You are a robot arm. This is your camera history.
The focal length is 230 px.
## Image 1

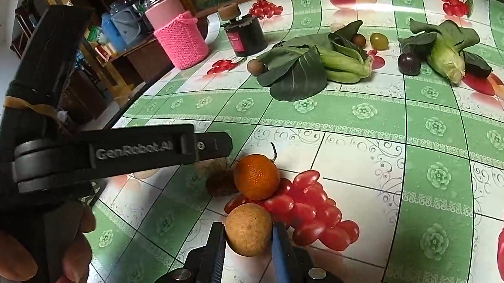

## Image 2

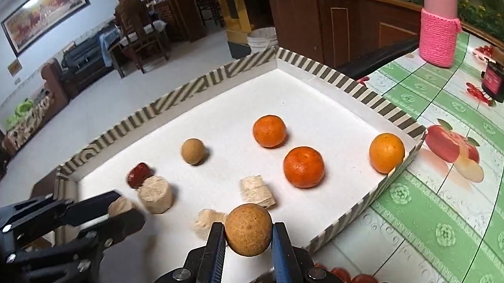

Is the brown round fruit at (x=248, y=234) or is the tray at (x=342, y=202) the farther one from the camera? tray
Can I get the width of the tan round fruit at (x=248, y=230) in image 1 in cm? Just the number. 2.4
